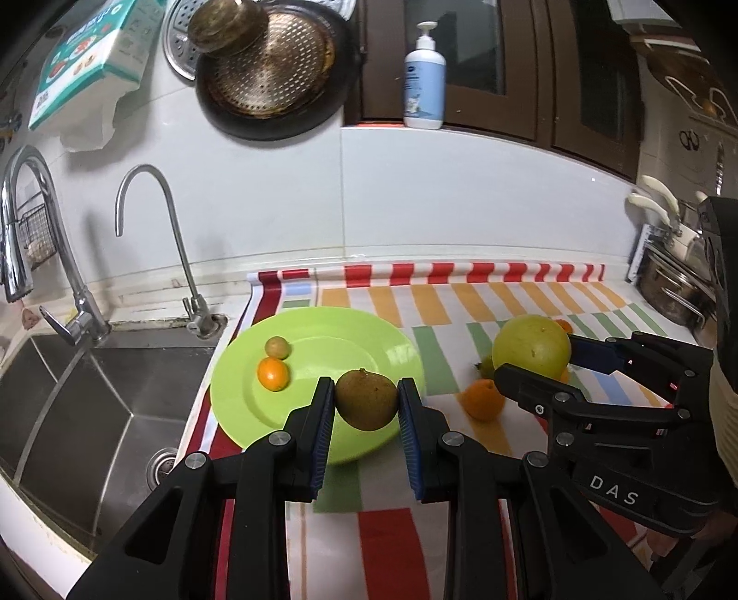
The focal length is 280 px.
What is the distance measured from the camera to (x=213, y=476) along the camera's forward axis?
2.48 inches

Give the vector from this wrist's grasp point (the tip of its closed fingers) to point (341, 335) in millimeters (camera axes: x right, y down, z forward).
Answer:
(-29, -8, 212)

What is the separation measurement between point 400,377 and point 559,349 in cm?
17.5

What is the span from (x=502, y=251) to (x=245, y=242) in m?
0.442

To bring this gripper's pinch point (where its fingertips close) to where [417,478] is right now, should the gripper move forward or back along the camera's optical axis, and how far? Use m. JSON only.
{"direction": "back", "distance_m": 0.061}

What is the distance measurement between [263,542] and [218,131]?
1.478 feet

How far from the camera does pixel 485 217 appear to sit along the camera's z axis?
1.395ft

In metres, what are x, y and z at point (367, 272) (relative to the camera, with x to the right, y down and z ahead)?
(0.004, -0.064, 0.435)

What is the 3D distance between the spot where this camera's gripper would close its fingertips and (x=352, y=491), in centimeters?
12.2

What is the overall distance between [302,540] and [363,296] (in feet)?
1.114

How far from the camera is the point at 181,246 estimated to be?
309mm

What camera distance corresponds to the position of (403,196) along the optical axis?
15.71 inches

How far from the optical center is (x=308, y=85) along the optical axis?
25.7 centimetres

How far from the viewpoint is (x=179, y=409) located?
26.9 cm

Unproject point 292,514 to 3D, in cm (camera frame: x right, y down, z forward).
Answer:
(-5.6, 15.4, 17.3)

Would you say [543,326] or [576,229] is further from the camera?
[576,229]

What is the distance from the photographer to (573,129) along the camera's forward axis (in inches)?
14.75

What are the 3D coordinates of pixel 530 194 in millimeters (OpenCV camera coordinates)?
(287, -208, 403)

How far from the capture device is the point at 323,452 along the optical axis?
0.083m

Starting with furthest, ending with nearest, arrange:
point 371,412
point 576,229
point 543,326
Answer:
point 576,229
point 543,326
point 371,412

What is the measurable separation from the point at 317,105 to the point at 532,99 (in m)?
0.411

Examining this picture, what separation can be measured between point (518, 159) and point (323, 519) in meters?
0.535

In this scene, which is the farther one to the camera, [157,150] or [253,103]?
[157,150]

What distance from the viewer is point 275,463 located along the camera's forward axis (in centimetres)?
6.7

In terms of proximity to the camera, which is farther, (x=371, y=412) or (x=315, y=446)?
(x=371, y=412)

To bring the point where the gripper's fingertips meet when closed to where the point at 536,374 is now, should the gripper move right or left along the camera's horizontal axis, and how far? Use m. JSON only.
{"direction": "right", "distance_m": 0.083}

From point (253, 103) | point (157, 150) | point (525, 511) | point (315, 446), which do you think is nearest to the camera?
point (525, 511)
